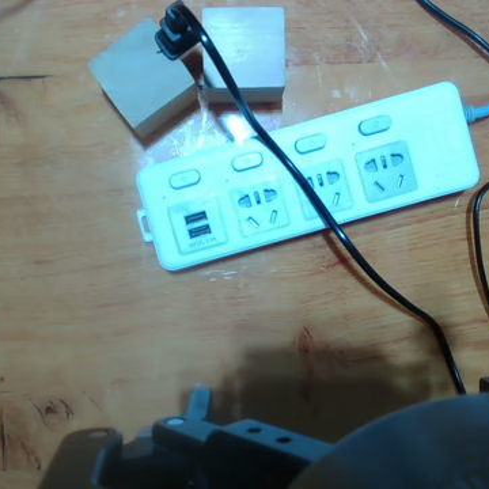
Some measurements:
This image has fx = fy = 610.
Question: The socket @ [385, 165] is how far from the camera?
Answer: 39.3cm.

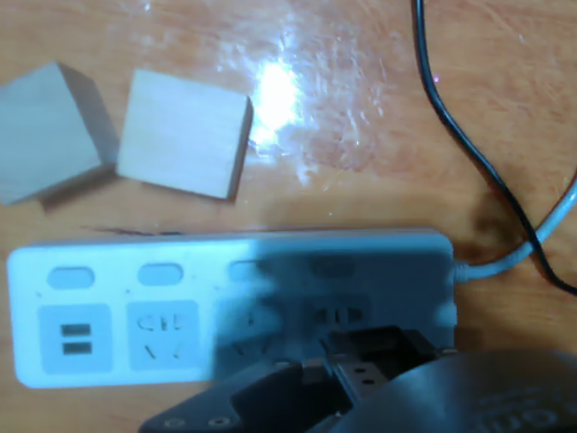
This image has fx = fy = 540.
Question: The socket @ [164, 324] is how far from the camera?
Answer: 26.3cm.

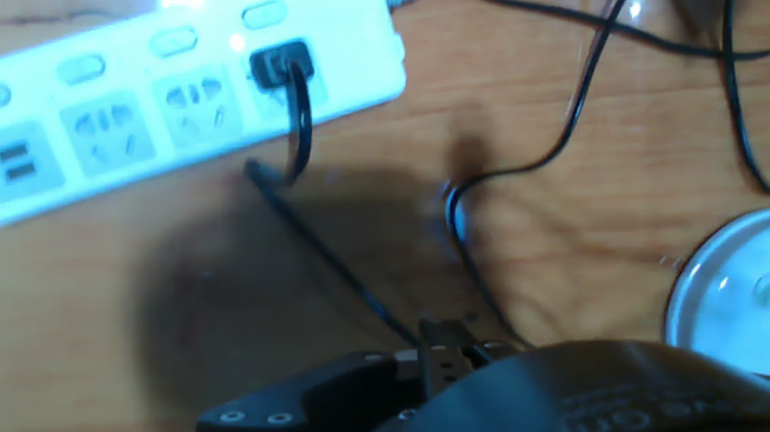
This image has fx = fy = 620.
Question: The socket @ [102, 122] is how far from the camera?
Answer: 28.0cm.

